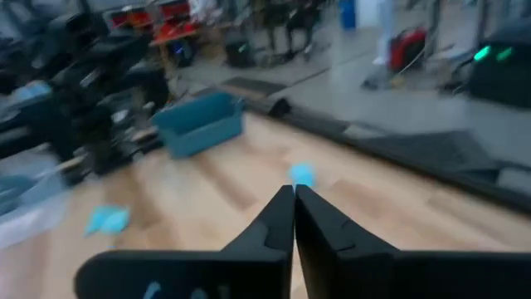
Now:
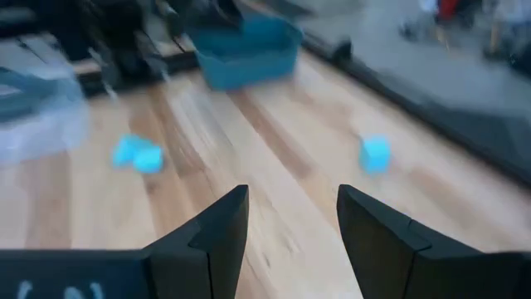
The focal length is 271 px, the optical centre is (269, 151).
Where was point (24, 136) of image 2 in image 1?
[11, 227]
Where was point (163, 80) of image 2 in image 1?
[135, 159]
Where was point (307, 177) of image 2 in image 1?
[247, 209]
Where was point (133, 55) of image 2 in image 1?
[107, 143]
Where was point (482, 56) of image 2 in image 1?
[439, 92]
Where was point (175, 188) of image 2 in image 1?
[137, 239]
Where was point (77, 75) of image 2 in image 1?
[63, 170]
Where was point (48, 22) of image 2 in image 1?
[43, 135]
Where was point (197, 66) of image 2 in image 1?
[162, 143]
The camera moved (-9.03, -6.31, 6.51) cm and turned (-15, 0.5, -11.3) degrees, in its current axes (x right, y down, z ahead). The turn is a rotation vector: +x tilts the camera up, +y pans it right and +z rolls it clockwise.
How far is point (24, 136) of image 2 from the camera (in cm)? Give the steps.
In image 1: (11, 227)
Lens distortion: small
With the camera's turn undone = (11, 227) rotated by (15, -0.5, 11.3) degrees = (7, 104)
Parallax in y = 104 - 136 = -32 px
Pixels from centre = 104 - 151 = -47 px
Depth = (focal length × move down - pixels from centre × move ahead) / parallax = (271 × (-6.31) - (-47) × 6.51) / (-32) = (-1710.01 - (-305.97)) / (-32) = -1404.04 / (-32) = 43.9 cm
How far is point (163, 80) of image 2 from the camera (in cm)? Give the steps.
In image 1: (135, 159)
Lens distortion: small
With the camera's turn undone = (135, 159) rotated by (15, -0.5, 11.3) degrees = (135, 59)
Parallax in x = 135 - 163 = -28 px
Pixels from centre = 135 - 269 = -134 px
Depth = (focal length × move right - pixels from centre × move ahead) / parallax = (271 × (-9.03) - (-134) × 6.51) / (-28) = (-2447.13 - (-872.34)) / (-28) = -1574.79 / (-28) = 56.2 cm
